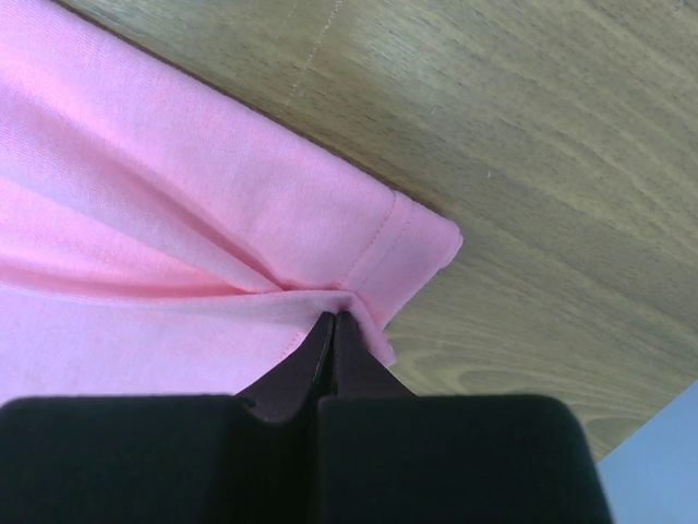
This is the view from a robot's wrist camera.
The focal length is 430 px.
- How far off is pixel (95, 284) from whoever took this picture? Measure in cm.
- It's 14 centimetres away.
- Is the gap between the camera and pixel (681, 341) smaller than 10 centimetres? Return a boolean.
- false
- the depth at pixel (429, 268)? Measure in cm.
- About 15 centimetres.
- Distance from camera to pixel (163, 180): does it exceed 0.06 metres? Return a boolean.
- true
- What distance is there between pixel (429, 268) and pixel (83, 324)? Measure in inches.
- About 5 inches.
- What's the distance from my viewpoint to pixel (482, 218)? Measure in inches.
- Maybe 6 inches.
